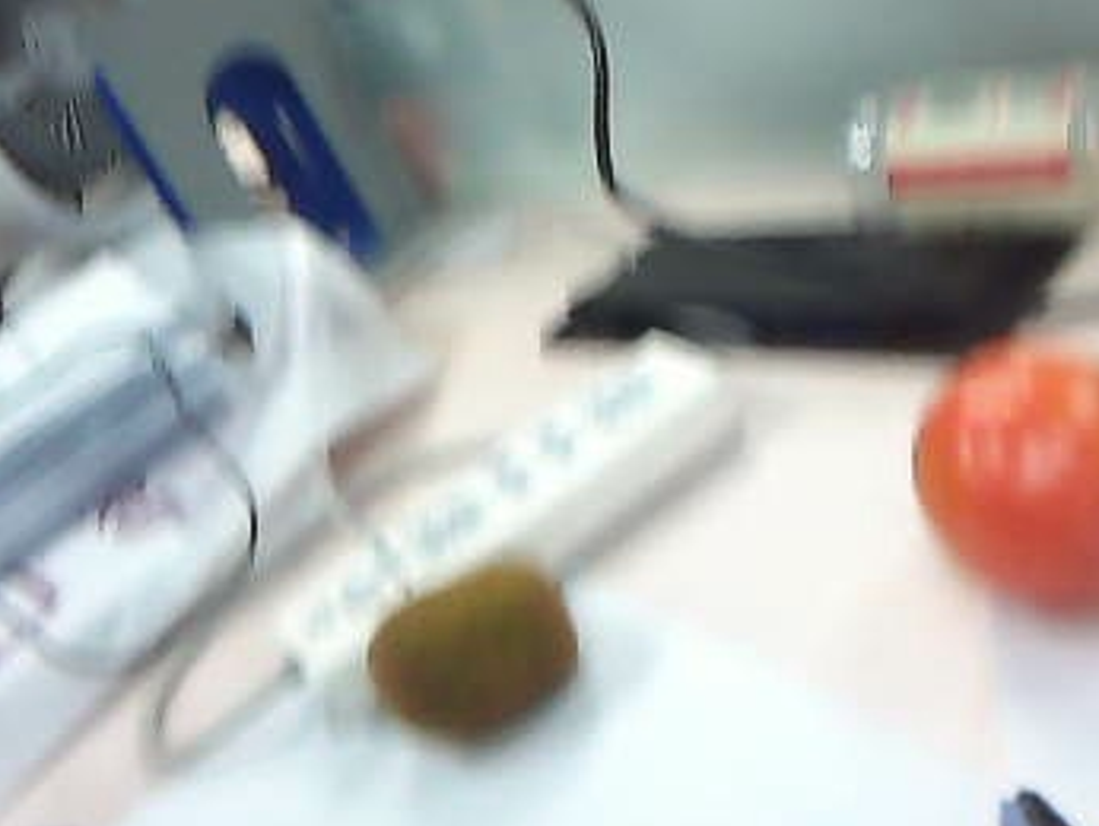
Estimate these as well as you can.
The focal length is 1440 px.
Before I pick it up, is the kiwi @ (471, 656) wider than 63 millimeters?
No

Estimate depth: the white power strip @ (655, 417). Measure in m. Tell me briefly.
The white power strip @ (655, 417) is at a depth of 0.563 meters.

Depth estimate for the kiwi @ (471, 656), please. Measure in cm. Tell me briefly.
The camera sees the kiwi @ (471, 656) at a depth of 47.4 centimeters.

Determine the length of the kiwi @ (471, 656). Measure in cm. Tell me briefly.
Judging from the image, the kiwi @ (471, 656) is about 7.0 centimeters long.

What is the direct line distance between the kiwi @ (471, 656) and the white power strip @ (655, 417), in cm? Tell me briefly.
Going straight from the kiwi @ (471, 656) to the white power strip @ (655, 417) covers 12.9 centimeters.

